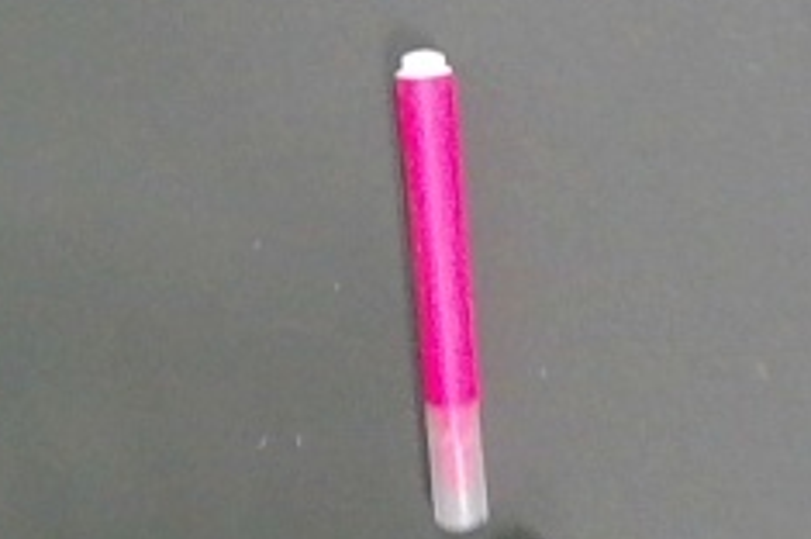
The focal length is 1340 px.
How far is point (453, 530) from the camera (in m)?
0.388
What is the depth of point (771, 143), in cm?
36.4
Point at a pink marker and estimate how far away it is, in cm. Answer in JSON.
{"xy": [426, 112], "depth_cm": 36.1}
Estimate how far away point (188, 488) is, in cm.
39.3
